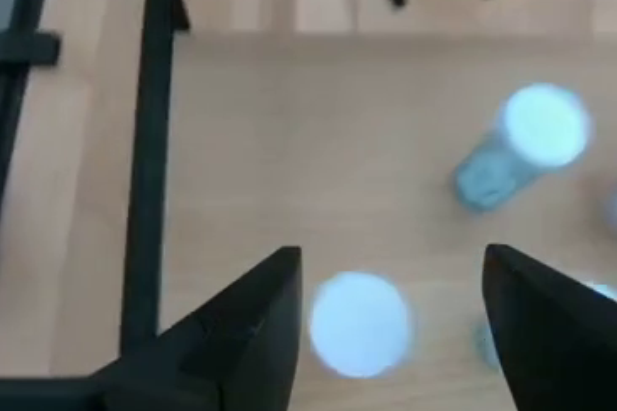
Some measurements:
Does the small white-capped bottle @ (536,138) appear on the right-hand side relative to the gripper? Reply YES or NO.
YES
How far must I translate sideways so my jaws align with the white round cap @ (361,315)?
left 0.5 cm
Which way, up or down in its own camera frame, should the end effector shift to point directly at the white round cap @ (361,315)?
down
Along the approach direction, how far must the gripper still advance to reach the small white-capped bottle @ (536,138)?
6.2 cm
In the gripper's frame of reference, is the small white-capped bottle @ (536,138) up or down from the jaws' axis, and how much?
up 0.7 cm
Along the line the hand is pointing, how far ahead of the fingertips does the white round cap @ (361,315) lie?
2.3 cm
